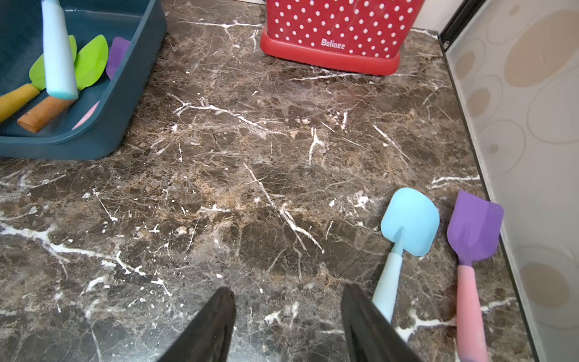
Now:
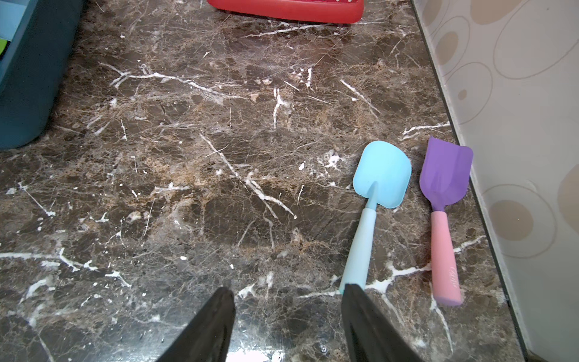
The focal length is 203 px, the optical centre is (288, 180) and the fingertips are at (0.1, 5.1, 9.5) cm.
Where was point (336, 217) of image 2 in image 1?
[362, 257]
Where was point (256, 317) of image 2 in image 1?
[280, 344]
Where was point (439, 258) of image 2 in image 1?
[464, 313]
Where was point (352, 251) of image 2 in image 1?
[377, 293]
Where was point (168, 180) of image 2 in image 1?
[212, 202]
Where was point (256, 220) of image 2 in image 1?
[286, 249]
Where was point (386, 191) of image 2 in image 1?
[412, 238]
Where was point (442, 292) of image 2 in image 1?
[467, 351]
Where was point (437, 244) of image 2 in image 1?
[463, 299]
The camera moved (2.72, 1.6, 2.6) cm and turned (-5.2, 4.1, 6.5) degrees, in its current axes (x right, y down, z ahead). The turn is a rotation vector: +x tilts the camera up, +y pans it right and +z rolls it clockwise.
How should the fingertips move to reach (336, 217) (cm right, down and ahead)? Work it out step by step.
In image 1: (362, 257)
Lens distortion: small
With the camera's turn undone = (362, 257) rotated by (5.2, -4.1, -6.5) degrees = (351, 228)
Shift in x = 351 - 336 = 15 px
Pixels from centre = 351 - 288 = 63 px
Depth = (focal length * move right - pixels from centre * move ahead) / shift = (203 * 2.72 - 63 * 2.6) / 15 = (552.16 - 163.8) / 15 = 388.36 / 15 = 25.9 cm
Right of the camera: about 6.2 cm
Down from the camera: about 4.5 cm
From the fingertips = (right, down, depth) - fingertips = (6.2, 4.5, 25.9) - (0.1, 5.1, 9.5) = (6.1, -0.6, 16.4) cm
If I closed now, would that point be between the fingertips? no
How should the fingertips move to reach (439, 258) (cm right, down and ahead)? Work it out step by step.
In image 1: (464, 313)
Lens distortion: small
With the camera's turn undone = (464, 313) rotated by (5.2, -4.1, -6.5) degrees = (444, 264)
Shift in y = 264 - 258 = 6 px, too small to triangulate
Depth: about 24.1 cm
Right of the camera: about 18.0 cm
Down from the camera: about 8.7 cm
From the fingertips = (right, down, depth) - fingertips = (18.0, 8.7, 24.1) - (0.1, 5.1, 9.5) = (17.9, 3.6, 14.6) cm
If I closed now, would that point be between the fingertips? no
